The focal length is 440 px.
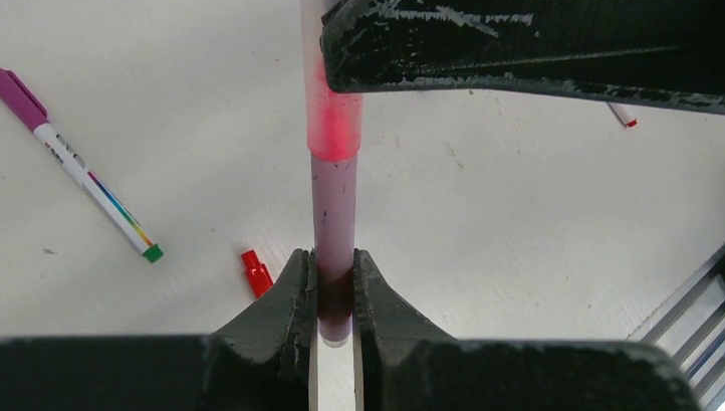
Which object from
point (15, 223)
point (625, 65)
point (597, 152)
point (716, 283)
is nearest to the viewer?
point (625, 65)

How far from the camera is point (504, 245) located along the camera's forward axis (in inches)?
12.94

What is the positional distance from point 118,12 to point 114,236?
141 mm

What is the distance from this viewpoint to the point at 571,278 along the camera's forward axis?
0.34m

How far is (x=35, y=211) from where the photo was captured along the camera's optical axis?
235mm

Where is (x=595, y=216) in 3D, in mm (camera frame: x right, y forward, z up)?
(189, 361, -9)

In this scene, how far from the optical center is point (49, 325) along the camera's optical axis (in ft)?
0.75

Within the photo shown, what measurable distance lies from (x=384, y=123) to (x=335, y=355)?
161mm

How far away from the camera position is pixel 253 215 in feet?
0.90

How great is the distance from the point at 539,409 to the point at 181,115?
277 mm

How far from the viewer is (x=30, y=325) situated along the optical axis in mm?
227

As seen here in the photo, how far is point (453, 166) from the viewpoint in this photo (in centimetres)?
32.5

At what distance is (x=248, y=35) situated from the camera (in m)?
0.29

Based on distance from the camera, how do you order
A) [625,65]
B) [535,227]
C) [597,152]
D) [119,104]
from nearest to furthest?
1. [625,65]
2. [119,104]
3. [535,227]
4. [597,152]

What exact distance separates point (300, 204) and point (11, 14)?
20.6 centimetres

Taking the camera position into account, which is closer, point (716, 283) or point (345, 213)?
point (345, 213)

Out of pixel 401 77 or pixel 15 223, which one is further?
pixel 15 223

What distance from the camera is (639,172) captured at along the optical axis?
383 mm

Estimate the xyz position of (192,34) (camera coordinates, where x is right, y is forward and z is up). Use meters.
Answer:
(-0.111, 0.277, 0.111)

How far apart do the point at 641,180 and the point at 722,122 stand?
0.420ft

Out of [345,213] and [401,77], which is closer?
[401,77]

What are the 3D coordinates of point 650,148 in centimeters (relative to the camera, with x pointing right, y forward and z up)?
(25.3, 39.2, 5.1)

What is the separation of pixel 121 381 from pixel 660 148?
1.526 ft
